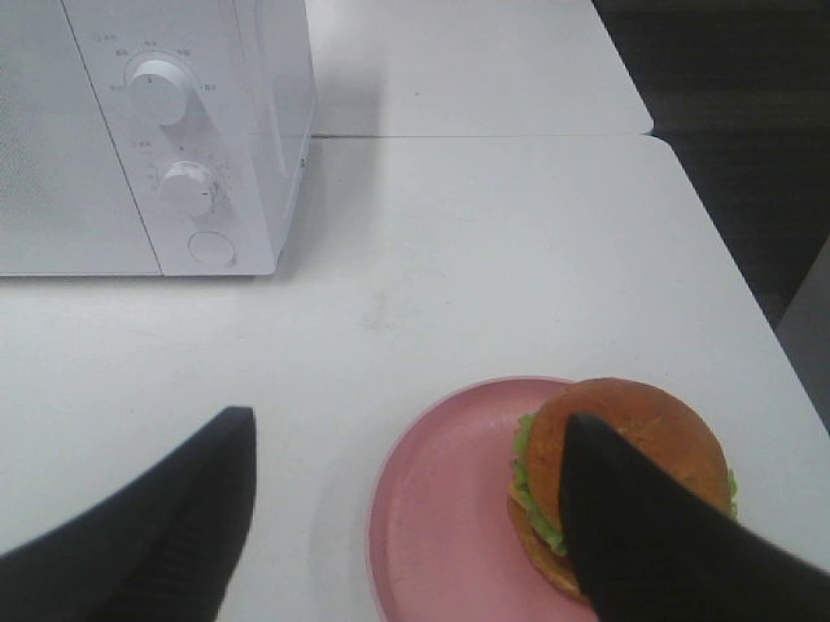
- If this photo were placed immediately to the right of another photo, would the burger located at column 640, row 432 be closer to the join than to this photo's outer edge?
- no
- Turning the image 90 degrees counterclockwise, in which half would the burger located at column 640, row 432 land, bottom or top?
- top
